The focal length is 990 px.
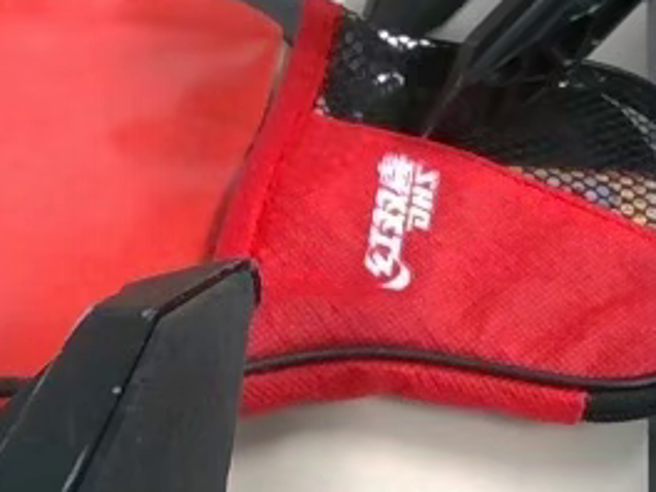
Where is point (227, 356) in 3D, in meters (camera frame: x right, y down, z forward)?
(-0.009, 0.011, 0.099)

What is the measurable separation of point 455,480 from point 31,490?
17.1 centimetres

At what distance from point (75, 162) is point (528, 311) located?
117 mm

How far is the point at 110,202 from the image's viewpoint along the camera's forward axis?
9.62 inches

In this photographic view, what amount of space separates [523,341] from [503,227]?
2.9 centimetres

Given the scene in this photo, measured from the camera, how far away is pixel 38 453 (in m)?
0.069

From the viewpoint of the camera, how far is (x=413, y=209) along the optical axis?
0.233m

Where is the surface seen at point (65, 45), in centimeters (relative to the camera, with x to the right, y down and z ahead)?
(-6.9, -5.4, 27.4)

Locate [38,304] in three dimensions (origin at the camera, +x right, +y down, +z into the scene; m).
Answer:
(-0.062, 0.013, 0.227)

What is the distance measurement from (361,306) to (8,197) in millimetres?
90

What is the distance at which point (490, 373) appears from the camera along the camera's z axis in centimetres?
21.7

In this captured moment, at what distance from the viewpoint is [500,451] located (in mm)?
230

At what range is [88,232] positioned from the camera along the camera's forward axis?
0.239m

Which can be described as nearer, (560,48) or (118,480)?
(118,480)

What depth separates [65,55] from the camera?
272 millimetres

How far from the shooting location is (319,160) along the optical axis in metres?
0.242

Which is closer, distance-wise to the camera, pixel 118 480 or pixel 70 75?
pixel 118 480

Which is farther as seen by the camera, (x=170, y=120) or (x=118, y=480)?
(x=170, y=120)

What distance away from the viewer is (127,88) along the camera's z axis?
0.266m

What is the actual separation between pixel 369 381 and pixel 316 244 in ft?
0.112

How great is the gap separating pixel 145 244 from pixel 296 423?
54 millimetres
